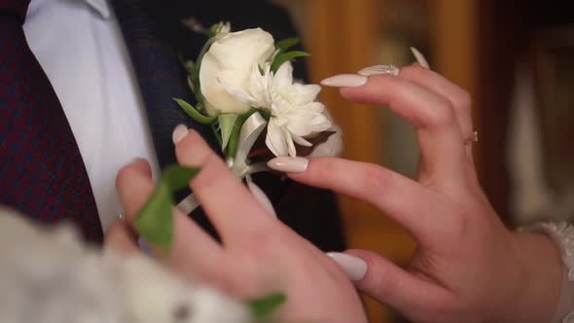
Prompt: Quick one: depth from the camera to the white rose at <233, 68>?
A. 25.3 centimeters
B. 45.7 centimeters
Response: B

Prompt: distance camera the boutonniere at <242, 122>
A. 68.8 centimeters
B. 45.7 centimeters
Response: B

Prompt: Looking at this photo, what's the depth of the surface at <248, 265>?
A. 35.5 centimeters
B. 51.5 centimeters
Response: A

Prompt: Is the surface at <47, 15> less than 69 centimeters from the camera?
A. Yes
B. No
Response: A

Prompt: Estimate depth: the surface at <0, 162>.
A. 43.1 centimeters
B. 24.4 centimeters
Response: A

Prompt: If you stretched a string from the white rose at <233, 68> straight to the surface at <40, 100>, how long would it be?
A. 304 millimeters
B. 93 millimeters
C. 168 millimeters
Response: B

